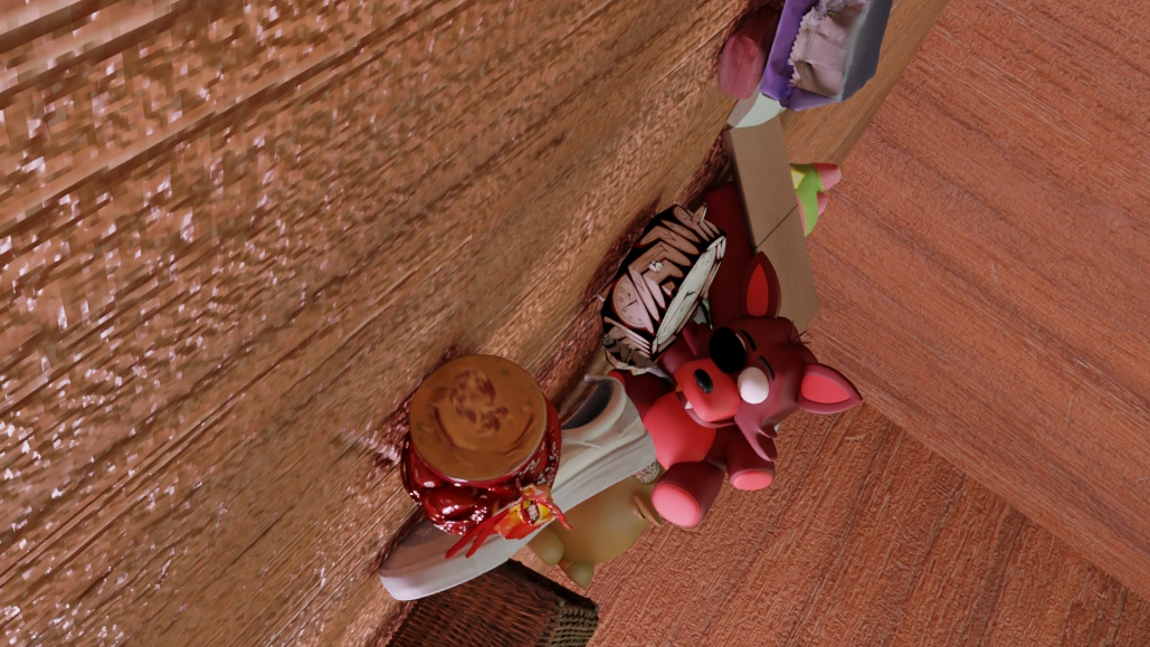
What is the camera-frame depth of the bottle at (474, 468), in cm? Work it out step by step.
Edges: (468, 355), (468, 558)
Real size parallel to the image plane ≈ 11.2 cm
Size in the image = 558 − 355 = 203 px
Focal length ≈ 1030 px
Depth = focal length × real size / size in the image = 1030 × 11.2 / 203 = 56.8 cm
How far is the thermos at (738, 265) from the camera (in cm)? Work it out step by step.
Edges: (730, 182), (742, 319)
Real size parallel to the image plane ≈ 13.0 cm
Size in the image = √((742 − 730)² + (319 − 182)²) = 138 px
Depth = focal length × real size / size in the image = 1030 × 13.0 / 138 = 97.0 cm
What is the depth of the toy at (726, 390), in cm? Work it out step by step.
Edges: (662, 518), (838, 370)
Real size parallel to the image plane ≈ 19.4 cm
Size in the image = √((838 − 662)² + (518 − 370)²) = 230 px
Depth = focal length × real size / size in the image = 1030 × 19.4 / 230 = 86.9 cm
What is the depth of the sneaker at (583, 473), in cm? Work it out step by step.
Edges: (380, 582), (638, 412)
Real size parallel to the image plane ≈ 23.5 cm
Size in the image = √((638 − 380)² + (582 − 412)²) = 309 px
Depth = focal length × real size / size in the image = 1030 × 23.5 / 309 = 78.3 cm
